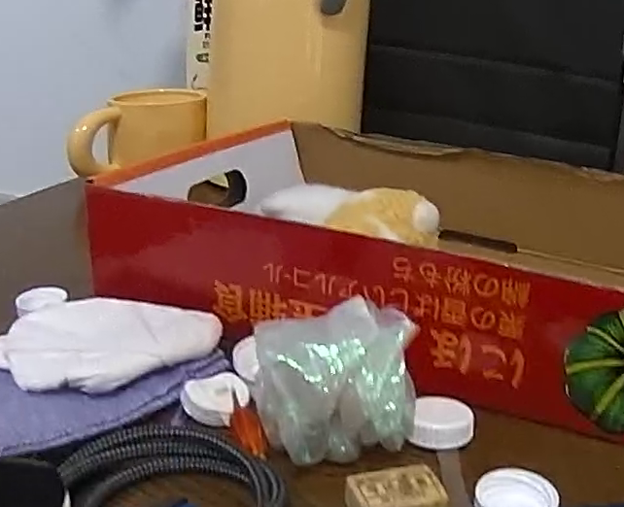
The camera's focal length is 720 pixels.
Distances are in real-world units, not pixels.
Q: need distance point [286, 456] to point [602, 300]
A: 0.136 m
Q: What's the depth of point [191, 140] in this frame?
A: 0.642 m
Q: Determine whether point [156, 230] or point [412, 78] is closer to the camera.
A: point [156, 230]
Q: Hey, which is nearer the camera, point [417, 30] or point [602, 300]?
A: point [602, 300]
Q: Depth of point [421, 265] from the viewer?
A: 0.293 m
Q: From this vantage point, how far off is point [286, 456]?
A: 0.270 m
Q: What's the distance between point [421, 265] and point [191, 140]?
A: 0.396 m
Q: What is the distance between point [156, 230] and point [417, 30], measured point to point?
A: 0.413 m
